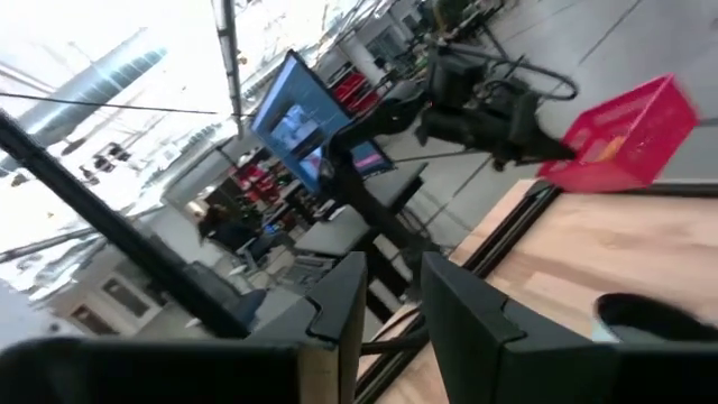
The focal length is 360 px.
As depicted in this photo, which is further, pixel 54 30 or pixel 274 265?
pixel 274 265

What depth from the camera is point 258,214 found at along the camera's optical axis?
4.54 meters

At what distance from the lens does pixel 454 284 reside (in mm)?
81

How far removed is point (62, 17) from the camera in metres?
2.77

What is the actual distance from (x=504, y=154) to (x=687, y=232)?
13.60 inches

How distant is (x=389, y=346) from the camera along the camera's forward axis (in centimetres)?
77.4

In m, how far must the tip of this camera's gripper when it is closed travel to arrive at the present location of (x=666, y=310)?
0.41

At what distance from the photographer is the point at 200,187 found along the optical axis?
178.47 inches

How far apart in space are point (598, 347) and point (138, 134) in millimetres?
4983

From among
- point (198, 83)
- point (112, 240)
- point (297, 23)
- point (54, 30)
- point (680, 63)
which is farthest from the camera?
point (297, 23)

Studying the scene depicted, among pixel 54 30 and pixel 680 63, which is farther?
pixel 54 30

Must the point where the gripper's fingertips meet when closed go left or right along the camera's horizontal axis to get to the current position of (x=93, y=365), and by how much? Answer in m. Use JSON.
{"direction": "left", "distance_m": 0.036}

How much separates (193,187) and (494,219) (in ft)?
14.12

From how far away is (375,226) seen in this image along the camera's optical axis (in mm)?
768

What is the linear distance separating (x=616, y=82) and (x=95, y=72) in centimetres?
445.5

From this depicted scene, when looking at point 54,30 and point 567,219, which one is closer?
point 567,219

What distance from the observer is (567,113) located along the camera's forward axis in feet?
10.04

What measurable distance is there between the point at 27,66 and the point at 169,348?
4054 mm

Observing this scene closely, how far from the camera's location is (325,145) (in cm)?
69.0

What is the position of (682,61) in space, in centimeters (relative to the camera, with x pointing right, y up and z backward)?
(223.3, 98.5, -249.7)

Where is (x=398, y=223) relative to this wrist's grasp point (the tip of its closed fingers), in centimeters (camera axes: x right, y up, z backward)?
(7.3, -2.4, -66.1)

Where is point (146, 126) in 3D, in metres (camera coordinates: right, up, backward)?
(-2.480, 0.904, -4.214)

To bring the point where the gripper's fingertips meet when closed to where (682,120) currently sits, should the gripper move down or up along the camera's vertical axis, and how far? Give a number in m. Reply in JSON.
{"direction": "up", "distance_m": 0.103}

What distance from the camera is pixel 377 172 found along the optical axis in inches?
46.32

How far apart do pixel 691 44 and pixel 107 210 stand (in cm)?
361.6

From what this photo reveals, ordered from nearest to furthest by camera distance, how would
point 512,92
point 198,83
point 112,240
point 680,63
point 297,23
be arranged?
point 512,92
point 112,240
point 680,63
point 198,83
point 297,23

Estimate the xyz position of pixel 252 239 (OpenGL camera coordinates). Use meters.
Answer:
(-1.307, -0.439, -4.477)
